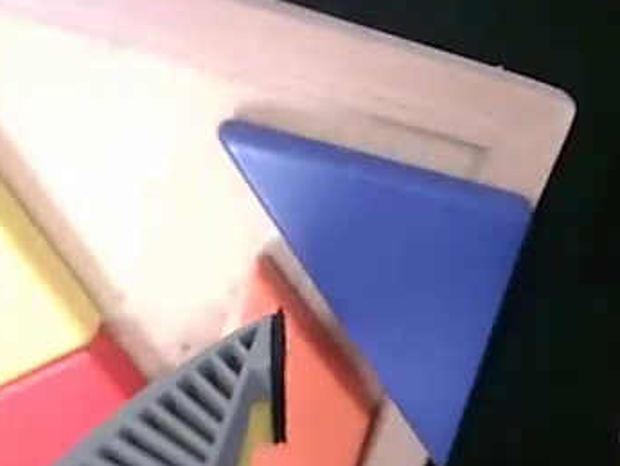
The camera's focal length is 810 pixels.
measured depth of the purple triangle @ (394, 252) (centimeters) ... 14.7
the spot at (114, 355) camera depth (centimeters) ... 16.0
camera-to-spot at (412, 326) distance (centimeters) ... 15.3
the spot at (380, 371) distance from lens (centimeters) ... 15.6
